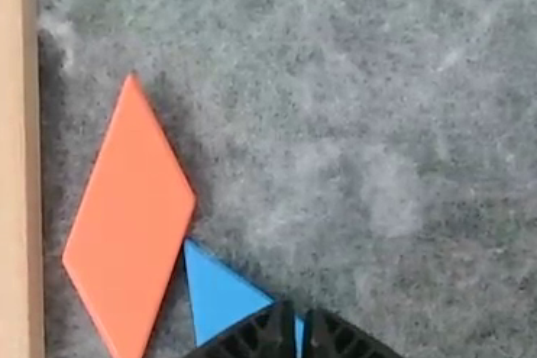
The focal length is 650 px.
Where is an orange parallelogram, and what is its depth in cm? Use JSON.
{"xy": [129, 228], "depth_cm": 15.9}
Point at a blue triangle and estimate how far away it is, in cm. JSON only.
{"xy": [219, 293], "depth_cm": 16.2}
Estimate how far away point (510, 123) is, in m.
0.173
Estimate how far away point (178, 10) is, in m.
0.169
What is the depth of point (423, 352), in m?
0.171
